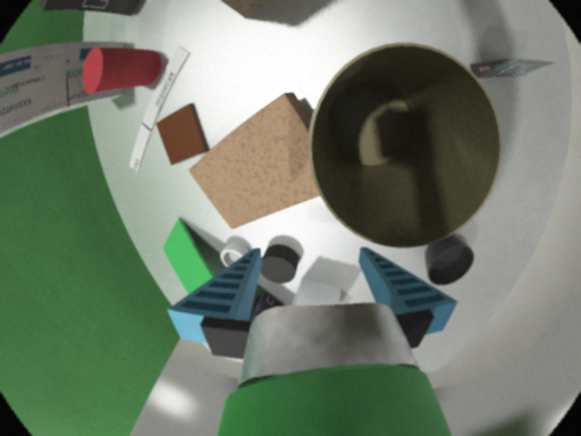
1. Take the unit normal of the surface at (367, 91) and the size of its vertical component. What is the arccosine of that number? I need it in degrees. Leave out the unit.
0
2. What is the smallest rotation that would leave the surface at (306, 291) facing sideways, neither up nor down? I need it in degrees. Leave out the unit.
0
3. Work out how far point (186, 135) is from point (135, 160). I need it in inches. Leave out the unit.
4
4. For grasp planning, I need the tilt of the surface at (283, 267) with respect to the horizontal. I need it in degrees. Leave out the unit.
1
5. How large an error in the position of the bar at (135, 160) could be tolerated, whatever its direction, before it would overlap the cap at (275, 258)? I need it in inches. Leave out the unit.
8
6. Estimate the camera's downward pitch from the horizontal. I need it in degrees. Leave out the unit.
57
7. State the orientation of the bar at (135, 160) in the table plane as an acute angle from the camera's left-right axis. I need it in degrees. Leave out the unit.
49
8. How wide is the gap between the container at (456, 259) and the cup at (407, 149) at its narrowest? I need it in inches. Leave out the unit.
4
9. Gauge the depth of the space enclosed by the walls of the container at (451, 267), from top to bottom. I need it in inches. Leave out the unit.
1
